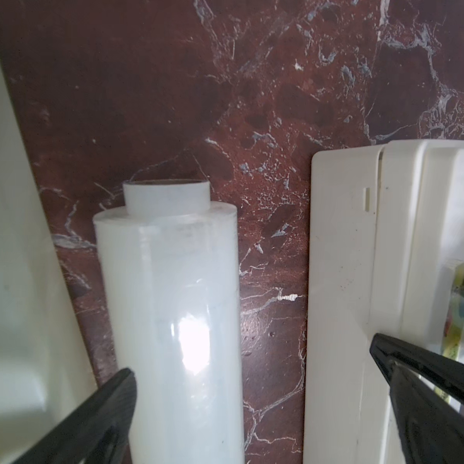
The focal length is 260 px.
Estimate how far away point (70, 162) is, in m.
0.134
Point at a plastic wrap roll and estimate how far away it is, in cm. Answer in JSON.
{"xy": [168, 239], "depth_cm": 10.8}
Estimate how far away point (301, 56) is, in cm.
18.4
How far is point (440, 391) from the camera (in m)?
0.132
